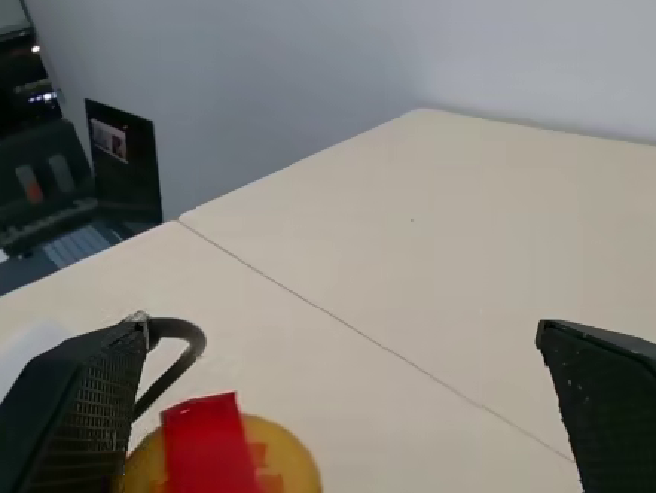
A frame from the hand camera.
1. How far from the camera would you say the surface at (45, 466) is? No need to be exact.
Maybe 59 millimeters.
2. the depth at the surface at (444, 428)? No need to be exact.
About 332 millimeters from the camera.
3. The surface at (461, 404) or the surface at (36, 262), farther from camera?
The more distant is the surface at (36, 262).
4. What's the z-distance of the surface at (52, 469) from the camera? No need to be exact.
Roughly 60 millimeters from the viewpoint.
